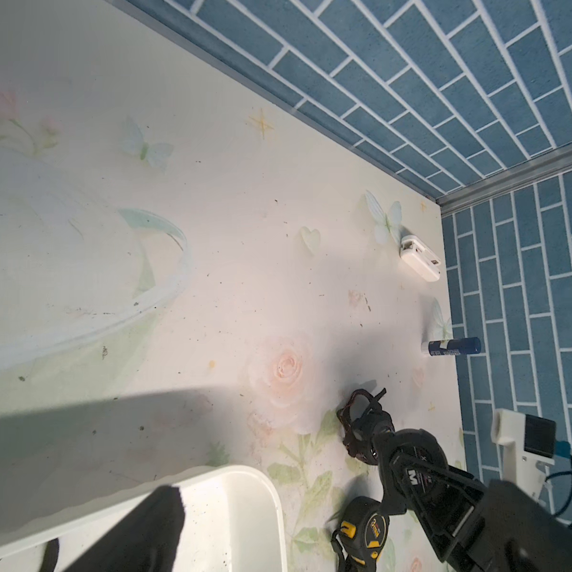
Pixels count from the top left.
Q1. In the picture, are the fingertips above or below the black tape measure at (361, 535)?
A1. Above.

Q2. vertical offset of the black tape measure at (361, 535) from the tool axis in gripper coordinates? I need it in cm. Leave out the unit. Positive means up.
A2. -28.7

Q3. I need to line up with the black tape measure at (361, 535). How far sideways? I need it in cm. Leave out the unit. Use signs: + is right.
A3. +3.1

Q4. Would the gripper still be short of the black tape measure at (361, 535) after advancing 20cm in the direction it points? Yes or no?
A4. No.

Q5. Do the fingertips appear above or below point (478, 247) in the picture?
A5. Below.

